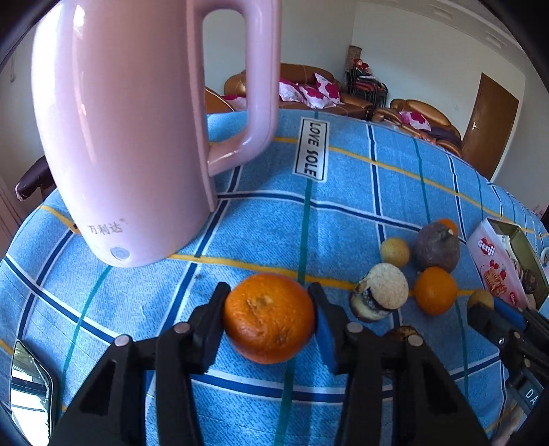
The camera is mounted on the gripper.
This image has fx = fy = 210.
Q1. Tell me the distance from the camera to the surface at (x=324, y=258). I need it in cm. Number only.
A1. 15.5

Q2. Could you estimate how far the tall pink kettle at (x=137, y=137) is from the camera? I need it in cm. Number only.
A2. 9.0

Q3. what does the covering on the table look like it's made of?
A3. It looks like woven fabric.

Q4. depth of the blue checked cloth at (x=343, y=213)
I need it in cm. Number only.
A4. 18.7

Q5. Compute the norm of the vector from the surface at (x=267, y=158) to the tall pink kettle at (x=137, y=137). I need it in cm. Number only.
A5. 14.9

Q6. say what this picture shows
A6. A black gripper is around an orange round fruit on a table with a blue checked cloth, with a big pink vessel with a handle and more round fruit-like items nearby.

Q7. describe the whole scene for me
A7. A table covered with a blue checked cloth holds a large pink vessel with a handle on the left and a group of small round fruit-like items on the right, next to a pink patterned container. Black gripper fingers are around an orange round fruit at the front. Behind the table there are brown sofas with pink and white cushions and a brown door.

